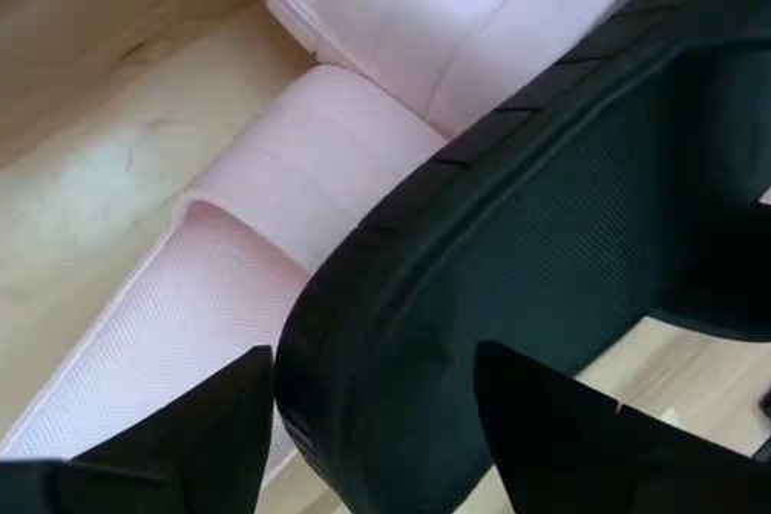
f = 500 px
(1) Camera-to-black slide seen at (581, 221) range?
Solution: 13.3 cm
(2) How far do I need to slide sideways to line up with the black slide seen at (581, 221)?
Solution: right: 5.6 cm
